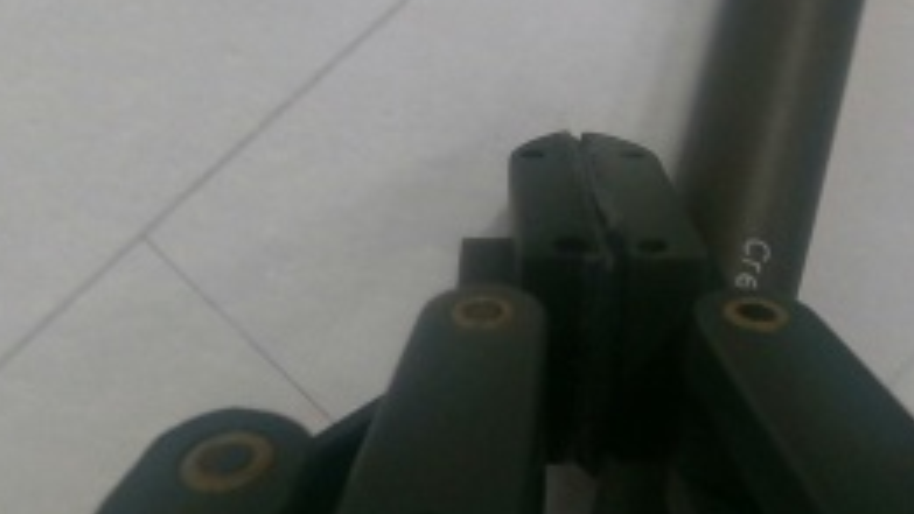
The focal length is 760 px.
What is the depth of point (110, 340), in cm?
9.9
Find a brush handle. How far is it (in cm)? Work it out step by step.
Location: (789, 117)
Edge pixels: (711, 42), (847, 77)
Span in the image = sqrt((847 - 711)^2 + (77 - 42)^2) = 140 px
Actual span ≈ 1.9 cm
Distance from the camera = focal length * actual span / span in the image = 760 * 1.9 / 140 = 10.3 cm
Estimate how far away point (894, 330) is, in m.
0.119
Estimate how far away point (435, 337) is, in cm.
7.3
